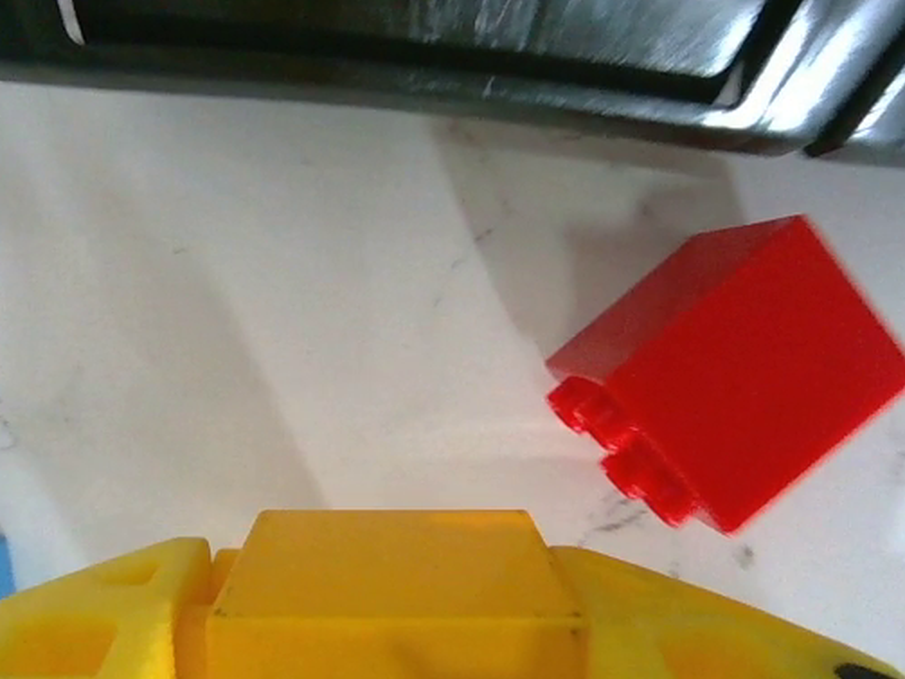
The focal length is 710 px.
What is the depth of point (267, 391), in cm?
13.1
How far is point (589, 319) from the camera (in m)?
0.133
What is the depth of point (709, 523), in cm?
10.9
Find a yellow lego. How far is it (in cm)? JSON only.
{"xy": [373, 656], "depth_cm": 7.0}
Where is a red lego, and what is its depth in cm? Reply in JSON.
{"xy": [742, 359], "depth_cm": 10.3}
